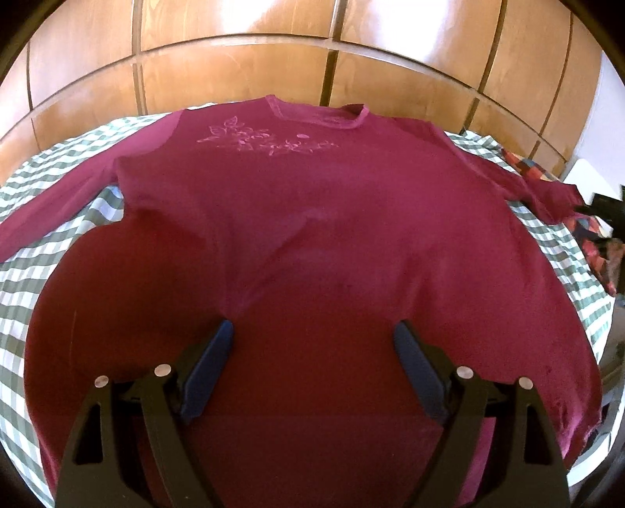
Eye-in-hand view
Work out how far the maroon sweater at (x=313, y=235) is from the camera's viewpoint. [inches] approx. 5 in
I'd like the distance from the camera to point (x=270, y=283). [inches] approx. 5 in
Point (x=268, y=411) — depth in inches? approx. 3 in
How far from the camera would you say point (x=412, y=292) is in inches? approx. 5 in
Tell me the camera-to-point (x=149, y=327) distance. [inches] approx. 4 in
